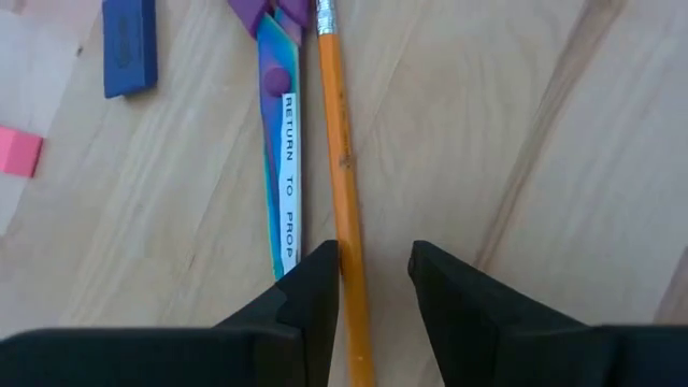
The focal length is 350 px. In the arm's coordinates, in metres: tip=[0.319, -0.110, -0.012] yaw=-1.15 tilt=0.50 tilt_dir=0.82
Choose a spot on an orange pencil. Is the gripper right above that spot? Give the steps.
Orange pencil: pixel (343, 184)
Going straight down, the gripper lands at: (379, 256)
Gap right in the image: about -0.011 m
Gap up in the image: about 0.024 m
Image right, in the arm's axes = (cos(yaw), sin(yaw)) = (cos(-1.15), sin(-1.15)) = (0.408, -0.913)
Image up, in the arm's axes = (-sin(yaw), cos(yaw)) = (0.913, 0.408)
Move = gap right * image right + gap up * image up = -0.011 * (0.408, -0.913) + 0.024 * (0.913, 0.408) = (0.017, 0.020) m
New position = tip + move = (0.319, -0.110) + (0.017, 0.020) = (0.336, -0.090) m
Distance to move = sqrt(0.017^2 + 0.020^2) = 0.026 m
Lined up (within 0.02 m)? 0.026 >= 0.02, so no
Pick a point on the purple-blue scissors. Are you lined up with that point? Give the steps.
Purple-blue scissors: pixel (278, 161)
Going straight down, the gripper lands at: (379, 256)
Gap right in the image: about -0.033 m
Gap up in the image: about 0.032 m
Image right, in the arm's axes = (cos(yaw), sin(yaw)) = (cos(-1.15), sin(-1.15)) = (0.408, -0.913)
Image up, in the arm's axes = (-sin(yaw), cos(yaw)) = (0.913, 0.408)
Move = gap right * image right + gap up * image up = -0.033 * (0.408, -0.913) + 0.032 * (0.913, 0.408) = (0.016, 0.043) m
New position = tip + move = (0.319, -0.110) + (0.016, 0.043) = (0.335, -0.067) m
Distance to move = sqrt(0.016^2 + 0.043^2) = 0.046 m
Lined up (within 0.02 m)? 0.046 >= 0.02, so no
